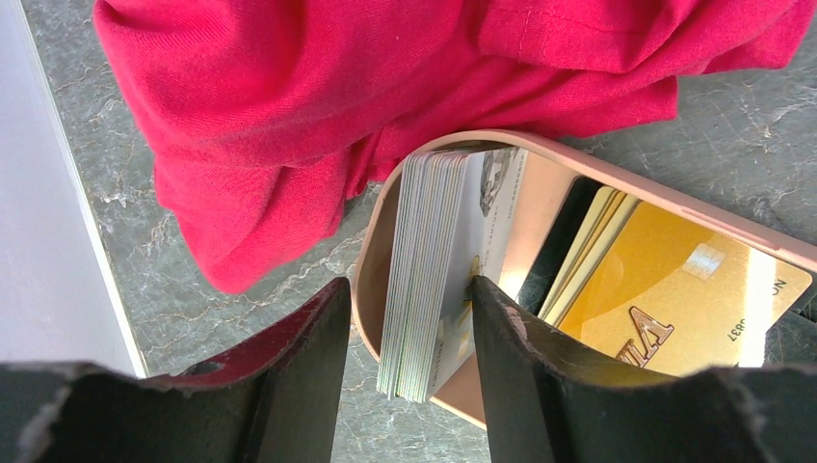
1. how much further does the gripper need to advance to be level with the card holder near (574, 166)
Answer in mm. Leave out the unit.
8
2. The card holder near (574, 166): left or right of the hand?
right
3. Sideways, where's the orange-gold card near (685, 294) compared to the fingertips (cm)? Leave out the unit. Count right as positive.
9.2
